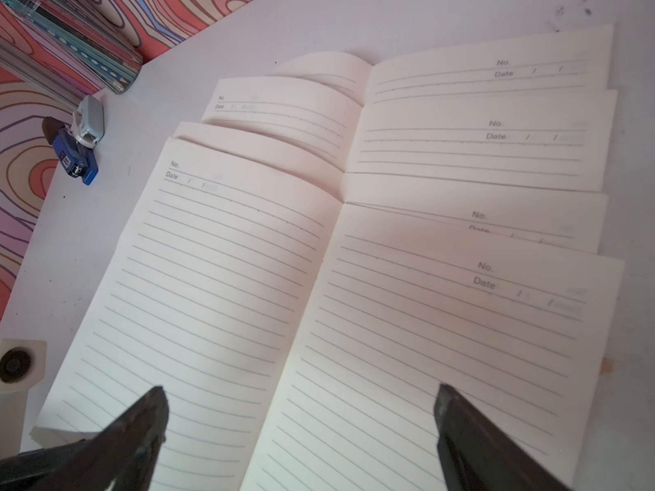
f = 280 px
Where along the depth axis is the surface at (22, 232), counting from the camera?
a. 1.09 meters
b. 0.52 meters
b. 0.52 meters
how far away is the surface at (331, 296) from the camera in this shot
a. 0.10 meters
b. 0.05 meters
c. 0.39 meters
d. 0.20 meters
d. 0.20 meters
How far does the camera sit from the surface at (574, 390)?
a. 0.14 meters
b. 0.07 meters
a. 0.14 meters
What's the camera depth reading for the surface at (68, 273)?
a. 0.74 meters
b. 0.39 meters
b. 0.39 meters
